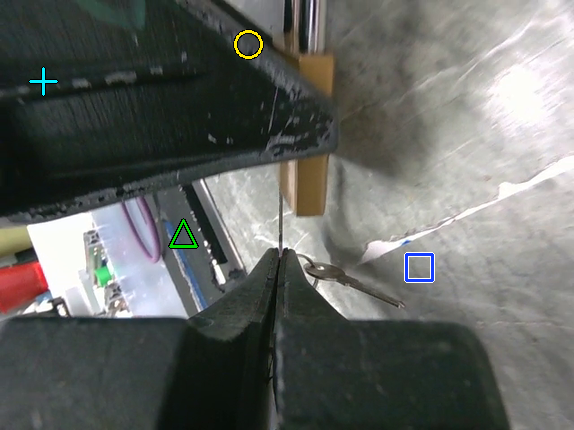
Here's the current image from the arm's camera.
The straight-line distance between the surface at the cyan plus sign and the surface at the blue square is 4.7 inches.
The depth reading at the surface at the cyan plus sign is 2.6 inches.
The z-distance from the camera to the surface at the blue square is 5.0 inches.
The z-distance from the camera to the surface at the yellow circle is 2.8 inches.
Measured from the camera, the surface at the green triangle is 12.1 inches away.
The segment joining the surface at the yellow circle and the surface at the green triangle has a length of 10.1 inches.
